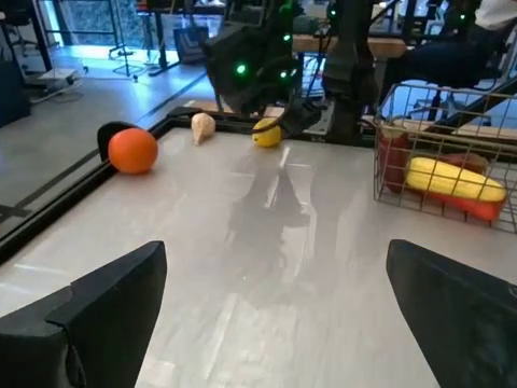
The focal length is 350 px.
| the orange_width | 76 millimetres |
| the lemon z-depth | 641 millimetres |
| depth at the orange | 540 millimetres |
